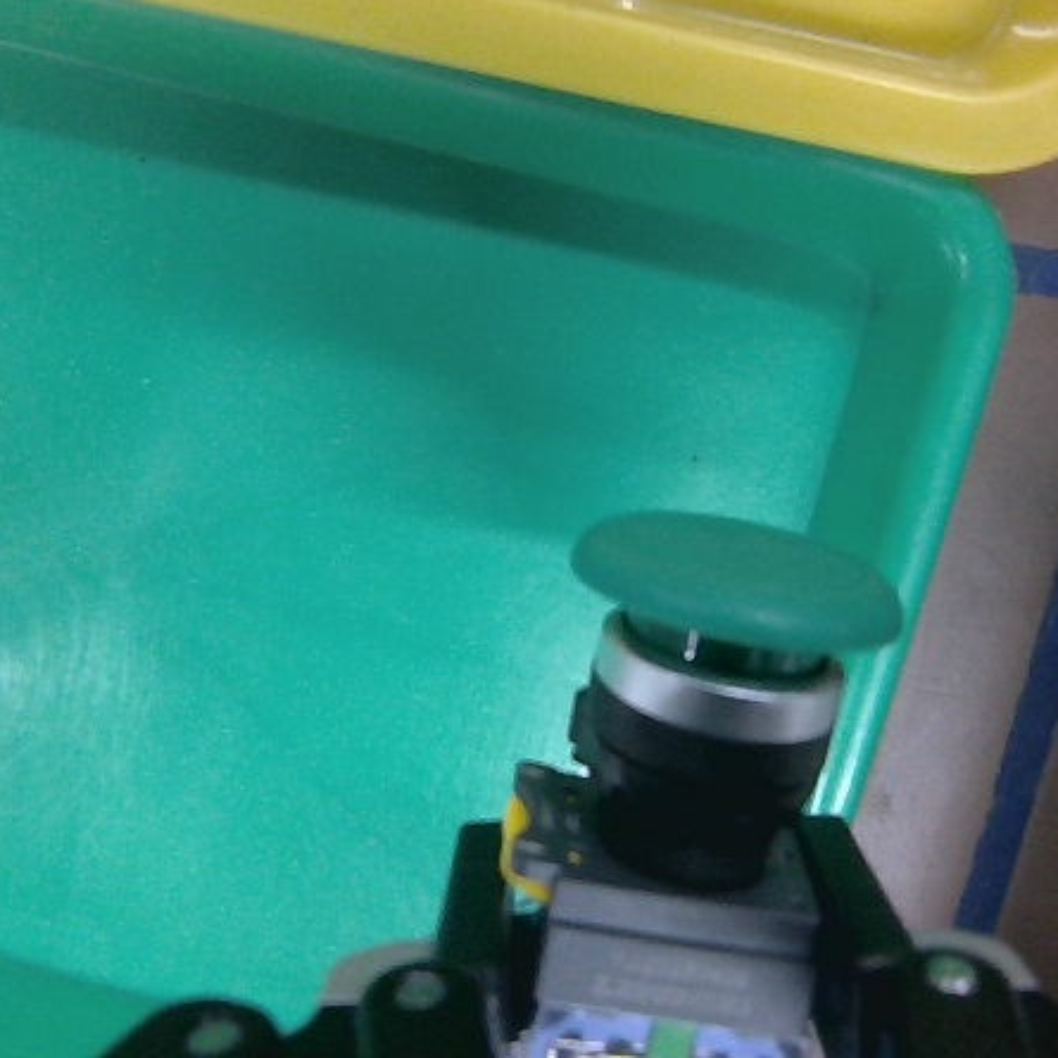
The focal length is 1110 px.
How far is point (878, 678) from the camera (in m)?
0.22
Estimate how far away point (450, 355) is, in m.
0.24
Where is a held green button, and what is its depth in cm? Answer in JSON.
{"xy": [733, 581], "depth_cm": 13.7}
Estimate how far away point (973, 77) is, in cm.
20.7
